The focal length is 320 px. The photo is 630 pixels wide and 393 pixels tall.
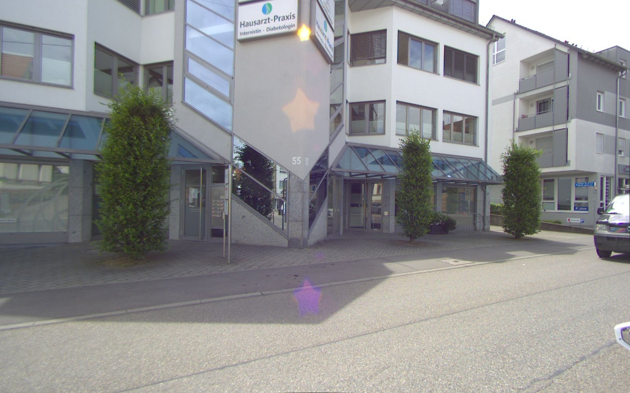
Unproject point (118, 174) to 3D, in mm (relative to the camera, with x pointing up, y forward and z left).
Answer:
(496, 6932, 4267)

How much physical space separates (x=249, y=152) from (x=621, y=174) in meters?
28.8

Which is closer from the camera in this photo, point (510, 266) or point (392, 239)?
point (510, 266)

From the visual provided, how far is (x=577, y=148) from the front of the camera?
72.9 feet

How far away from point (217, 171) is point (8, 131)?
599 centimetres

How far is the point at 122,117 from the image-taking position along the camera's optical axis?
7.17 m

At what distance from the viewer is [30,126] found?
918 cm

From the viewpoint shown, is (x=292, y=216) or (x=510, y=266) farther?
(x=292, y=216)

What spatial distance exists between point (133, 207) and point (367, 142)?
10556mm

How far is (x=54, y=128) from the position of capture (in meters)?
9.38

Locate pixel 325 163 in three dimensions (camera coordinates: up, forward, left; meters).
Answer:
(1.22, 11.60, -0.28)

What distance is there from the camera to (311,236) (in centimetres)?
1016

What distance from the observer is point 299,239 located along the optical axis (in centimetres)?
920

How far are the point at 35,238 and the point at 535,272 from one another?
13.2 meters

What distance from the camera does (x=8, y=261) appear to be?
6.82 m

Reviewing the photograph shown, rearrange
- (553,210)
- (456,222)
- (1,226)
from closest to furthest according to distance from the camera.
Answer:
(1,226) → (456,222) → (553,210)

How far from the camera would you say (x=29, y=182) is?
372 inches

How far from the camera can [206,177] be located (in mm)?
10226

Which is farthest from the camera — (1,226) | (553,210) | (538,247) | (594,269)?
(553,210)

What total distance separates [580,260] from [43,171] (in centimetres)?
1530

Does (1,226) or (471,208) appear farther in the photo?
(471,208)

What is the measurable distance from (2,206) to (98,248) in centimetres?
342

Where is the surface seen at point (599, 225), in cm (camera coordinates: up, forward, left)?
(-77, 978, -855)
